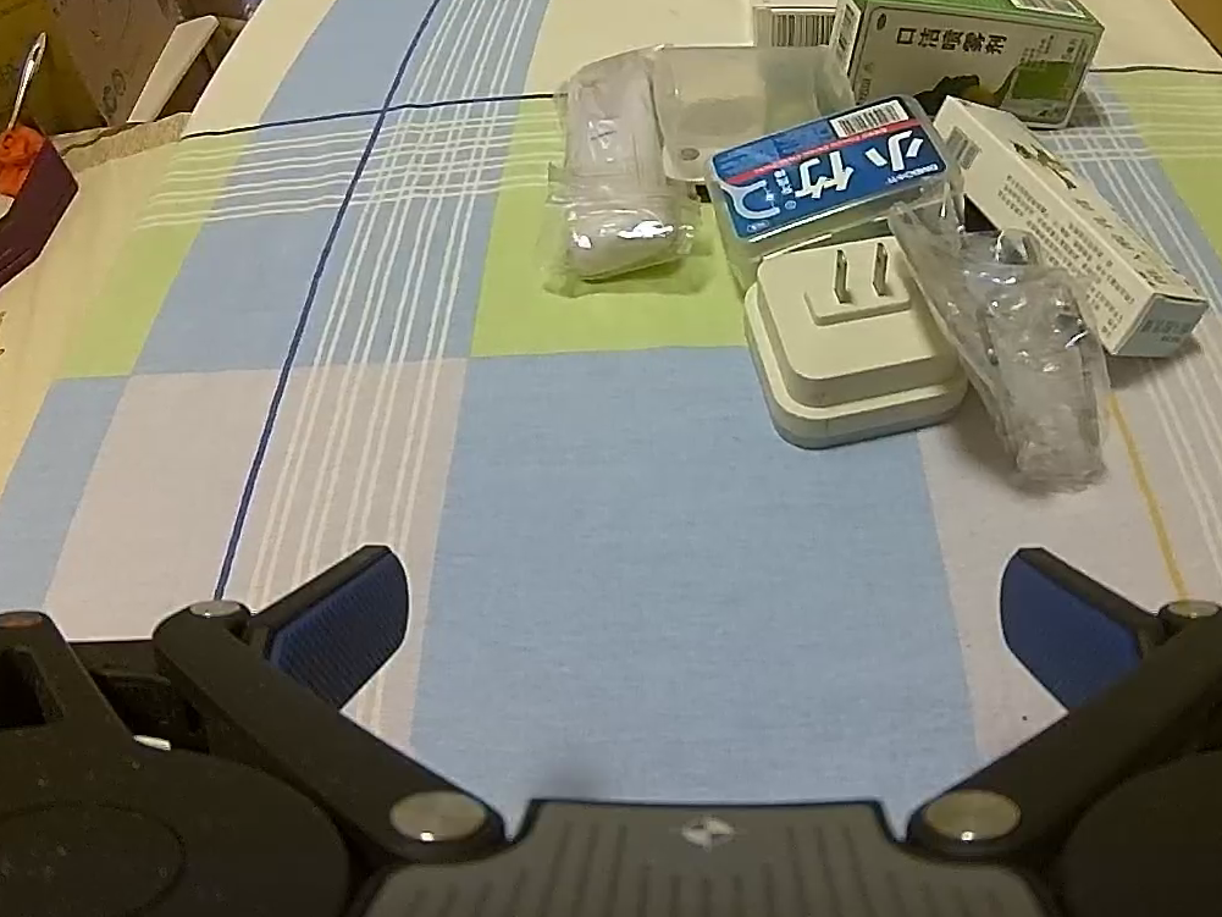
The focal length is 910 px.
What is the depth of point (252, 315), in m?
0.333
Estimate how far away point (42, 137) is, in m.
0.839
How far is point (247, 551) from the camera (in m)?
0.259
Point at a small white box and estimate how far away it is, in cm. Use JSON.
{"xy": [1138, 300], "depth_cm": 26.4}
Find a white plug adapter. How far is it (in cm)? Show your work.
Pixel: (852, 355)
Edge pixels: (826, 246), (877, 434)
Size in the image = sqrt((877 - 826)^2 + (434 - 246)^2) = 195 px
Actual size ≈ 6.1 cm
Depth = focal length * actual size / size in the image = 910 * 6.1 / 195 = 28.5 cm
